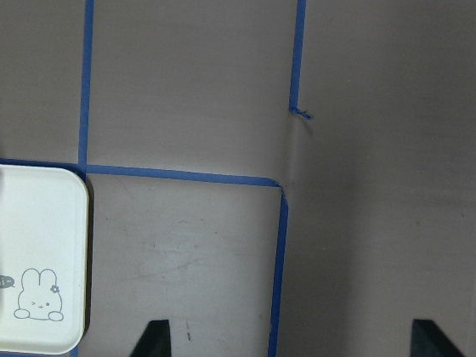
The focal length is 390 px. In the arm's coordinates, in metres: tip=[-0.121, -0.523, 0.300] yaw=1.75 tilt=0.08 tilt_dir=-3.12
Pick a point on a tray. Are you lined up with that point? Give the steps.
Tray: at (36, 236)
Spot straight below the gripper: (273, 226)
Offset right in the image ≈ -0.281 m
Offset up in the image ≈ -0.006 m
Image right, in the arm's axes = (cos(yaw), sin(yaw)) = (cos(1.75), sin(1.75)) = (-0.178, 0.984)
Image up, in the arm's axes = (-sin(yaw), cos(yaw)) = (-0.984, -0.178)
Move = offset right × image right + offset up × image up = -0.281 × (-0.178, 0.984) + (-0.006) × (-0.984, -0.178) = (0.056, -0.275) m
Goal = tip + move = (-0.121, -0.523) + (0.056, -0.275) = (-0.065, -0.798) m
Distance to move = √(0.056² + (-0.275)²) = 0.281 m
Lined up (within 0.02 m)? 0.281 ≥ 0.02, so no
